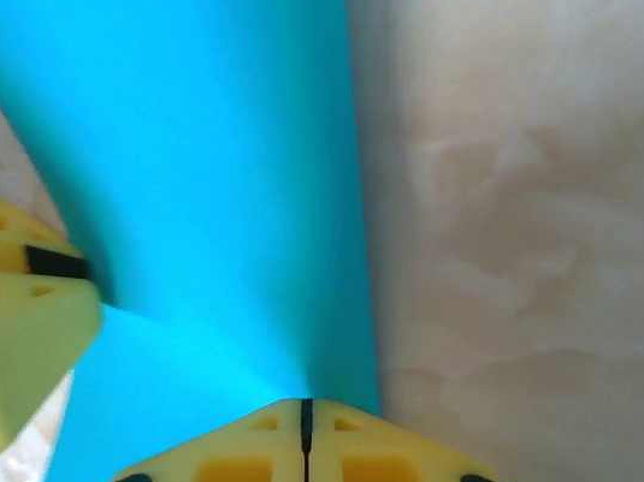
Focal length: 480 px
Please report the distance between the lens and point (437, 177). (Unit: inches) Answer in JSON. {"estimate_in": 3.0}
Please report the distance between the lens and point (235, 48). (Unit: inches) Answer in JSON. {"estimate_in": 3.2}
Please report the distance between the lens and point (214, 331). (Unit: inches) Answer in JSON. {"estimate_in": 4.3}
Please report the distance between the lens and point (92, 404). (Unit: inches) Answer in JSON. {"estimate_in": 5.9}
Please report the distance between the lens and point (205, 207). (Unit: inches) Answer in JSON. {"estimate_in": 3.9}
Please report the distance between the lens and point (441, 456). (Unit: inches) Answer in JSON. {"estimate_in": 2.7}
